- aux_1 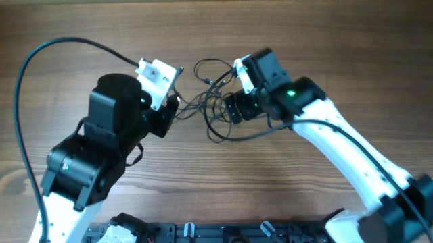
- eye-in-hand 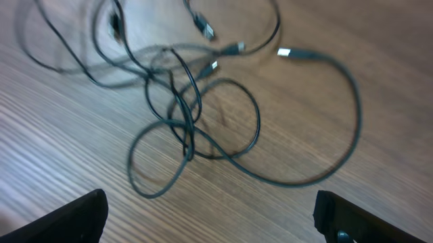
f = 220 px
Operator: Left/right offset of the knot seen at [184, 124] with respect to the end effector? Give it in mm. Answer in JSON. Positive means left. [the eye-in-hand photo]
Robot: {"left_mm": 36}
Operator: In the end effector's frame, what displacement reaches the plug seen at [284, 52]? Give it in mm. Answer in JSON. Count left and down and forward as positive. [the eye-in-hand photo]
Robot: {"left_mm": -81, "down_mm": -38, "forward_mm": 197}
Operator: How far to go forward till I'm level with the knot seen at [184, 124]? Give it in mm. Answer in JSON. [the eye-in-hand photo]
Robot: {"value_mm": 163}
